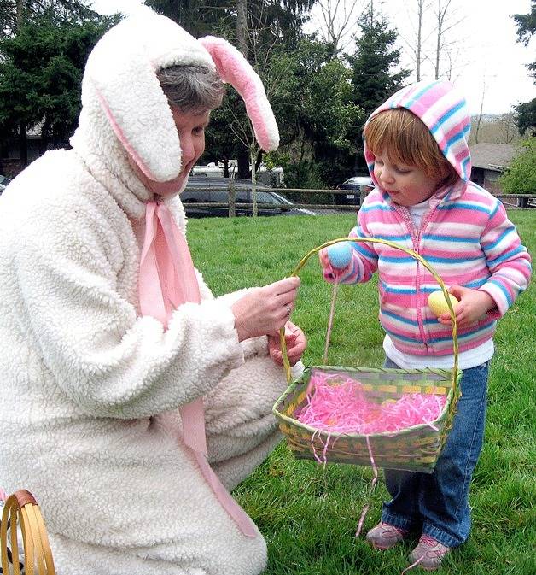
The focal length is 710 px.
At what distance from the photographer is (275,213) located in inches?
624

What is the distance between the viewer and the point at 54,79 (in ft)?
65.5

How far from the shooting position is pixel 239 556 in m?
2.03

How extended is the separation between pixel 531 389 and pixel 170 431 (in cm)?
208

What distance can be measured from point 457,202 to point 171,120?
0.92 metres

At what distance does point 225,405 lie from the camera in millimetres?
2215

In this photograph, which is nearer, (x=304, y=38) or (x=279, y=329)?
(x=279, y=329)

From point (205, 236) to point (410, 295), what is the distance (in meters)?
6.80

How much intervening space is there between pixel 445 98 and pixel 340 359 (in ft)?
6.91

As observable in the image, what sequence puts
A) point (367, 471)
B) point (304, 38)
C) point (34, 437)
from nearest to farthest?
point (34, 437) → point (367, 471) → point (304, 38)

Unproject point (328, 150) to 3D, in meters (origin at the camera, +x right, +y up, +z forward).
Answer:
(1.92, 4.36, 22.56)

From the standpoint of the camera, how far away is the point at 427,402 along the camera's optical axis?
1.95 meters

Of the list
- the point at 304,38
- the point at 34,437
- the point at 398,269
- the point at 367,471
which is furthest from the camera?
the point at 304,38

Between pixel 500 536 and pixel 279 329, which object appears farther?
pixel 500 536

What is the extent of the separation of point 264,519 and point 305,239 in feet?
19.8

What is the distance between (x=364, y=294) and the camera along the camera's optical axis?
548 cm

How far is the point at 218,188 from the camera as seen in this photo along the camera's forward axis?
15.4 metres

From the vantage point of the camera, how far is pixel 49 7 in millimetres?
23562

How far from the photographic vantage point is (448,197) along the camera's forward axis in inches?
83.7

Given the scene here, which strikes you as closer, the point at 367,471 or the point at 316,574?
the point at 316,574

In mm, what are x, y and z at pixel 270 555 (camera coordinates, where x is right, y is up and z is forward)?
(10, -878, 2312)

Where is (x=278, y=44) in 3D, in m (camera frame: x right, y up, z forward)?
(0.32, 7.23, 21.00)

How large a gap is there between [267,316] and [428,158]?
67cm
